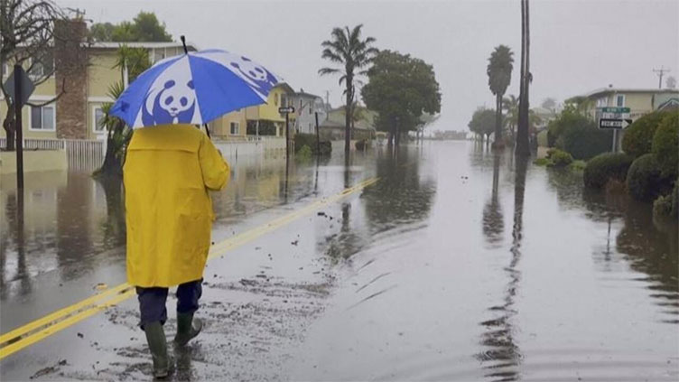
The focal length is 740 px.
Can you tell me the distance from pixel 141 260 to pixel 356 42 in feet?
174

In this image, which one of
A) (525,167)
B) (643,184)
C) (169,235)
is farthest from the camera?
(525,167)

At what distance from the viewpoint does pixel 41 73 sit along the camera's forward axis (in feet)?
112

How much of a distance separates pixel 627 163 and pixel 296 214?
33.1ft

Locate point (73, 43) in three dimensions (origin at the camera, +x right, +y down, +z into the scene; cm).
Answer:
(-874, -484, 2436)

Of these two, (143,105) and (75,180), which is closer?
(143,105)

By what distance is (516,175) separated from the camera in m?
26.9

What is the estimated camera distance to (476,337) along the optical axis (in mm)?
5961

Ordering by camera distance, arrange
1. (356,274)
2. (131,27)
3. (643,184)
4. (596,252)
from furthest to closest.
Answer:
(131,27) > (643,184) > (596,252) > (356,274)

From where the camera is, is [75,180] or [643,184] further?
[75,180]

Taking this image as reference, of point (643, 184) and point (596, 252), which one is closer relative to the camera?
point (596, 252)

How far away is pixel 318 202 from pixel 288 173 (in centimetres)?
975

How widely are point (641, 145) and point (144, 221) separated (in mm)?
14797

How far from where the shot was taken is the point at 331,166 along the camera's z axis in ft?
102

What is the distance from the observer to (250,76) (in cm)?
528

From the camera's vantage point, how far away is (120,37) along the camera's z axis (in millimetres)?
44031

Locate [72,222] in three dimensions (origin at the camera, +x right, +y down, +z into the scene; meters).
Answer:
(-4.24, 0.50, 11.77)

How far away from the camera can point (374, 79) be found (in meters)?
76.4

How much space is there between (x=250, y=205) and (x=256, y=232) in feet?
12.0

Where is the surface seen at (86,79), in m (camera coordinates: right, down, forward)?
(-12.09, -5.35, 35.38)

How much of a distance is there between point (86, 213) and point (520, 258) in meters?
7.60

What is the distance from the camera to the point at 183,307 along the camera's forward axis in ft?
17.6

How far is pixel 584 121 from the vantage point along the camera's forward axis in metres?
37.6
